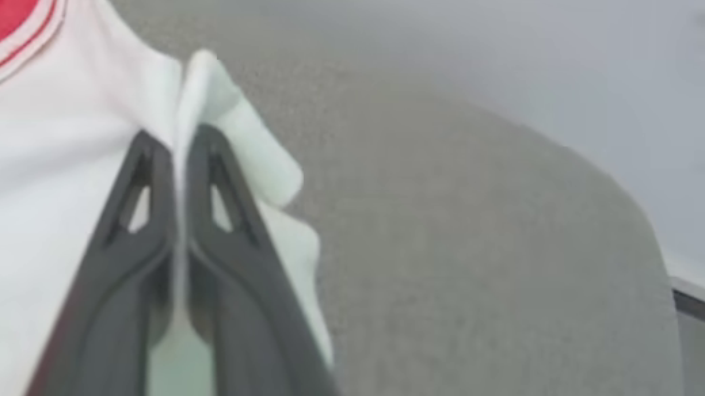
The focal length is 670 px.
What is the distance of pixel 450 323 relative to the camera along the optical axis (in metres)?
0.38

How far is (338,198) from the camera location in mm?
378

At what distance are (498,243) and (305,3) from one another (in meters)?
0.29

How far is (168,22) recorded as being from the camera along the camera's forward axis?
1.242 feet

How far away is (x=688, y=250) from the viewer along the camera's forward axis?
2.782ft

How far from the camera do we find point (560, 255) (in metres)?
0.44

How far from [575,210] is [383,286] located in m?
0.16

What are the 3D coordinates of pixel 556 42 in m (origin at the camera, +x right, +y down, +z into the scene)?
(0.168, -0.132, 0.603)

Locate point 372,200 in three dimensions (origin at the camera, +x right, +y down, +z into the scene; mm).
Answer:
(10, 1, 388)

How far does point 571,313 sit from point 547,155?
0.11m

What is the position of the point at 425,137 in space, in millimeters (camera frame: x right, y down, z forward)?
(43, -38, 435)

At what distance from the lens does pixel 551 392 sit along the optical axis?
15.42 inches

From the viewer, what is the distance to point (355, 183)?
15.29 inches

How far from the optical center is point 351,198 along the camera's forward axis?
0.38 m

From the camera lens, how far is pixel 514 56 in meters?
0.62
